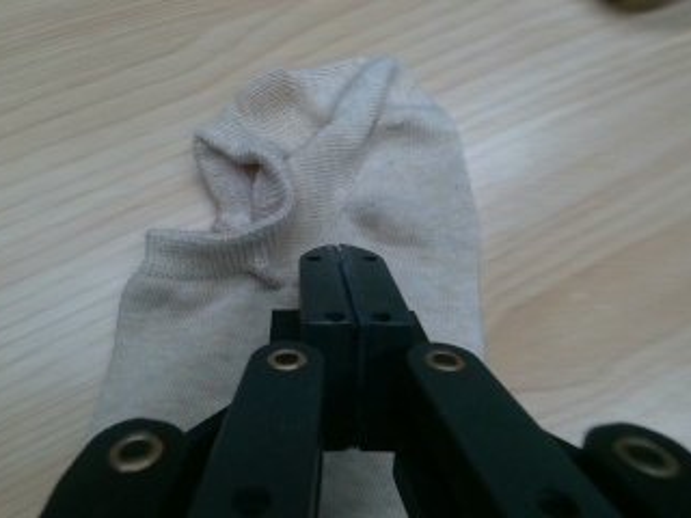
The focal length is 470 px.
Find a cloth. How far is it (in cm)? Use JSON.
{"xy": [327, 152], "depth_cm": 11.6}
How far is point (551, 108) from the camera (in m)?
0.140
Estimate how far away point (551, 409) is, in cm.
10.8
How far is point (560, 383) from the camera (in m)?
0.111
